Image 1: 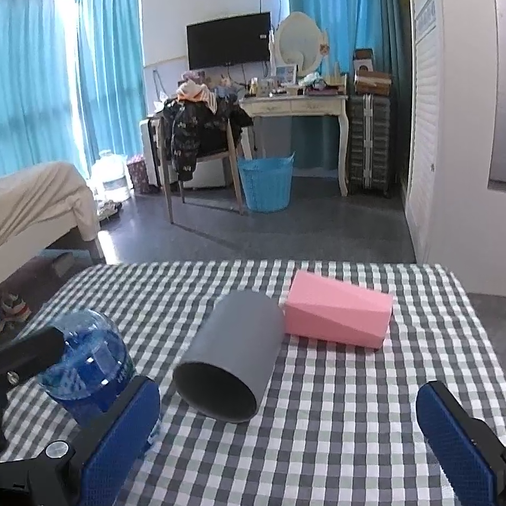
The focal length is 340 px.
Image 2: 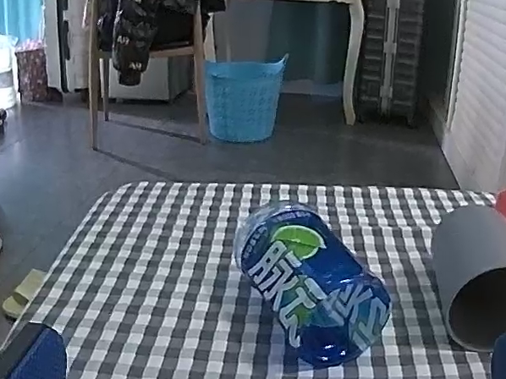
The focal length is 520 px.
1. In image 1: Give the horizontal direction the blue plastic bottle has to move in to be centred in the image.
Right
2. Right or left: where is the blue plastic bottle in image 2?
Right
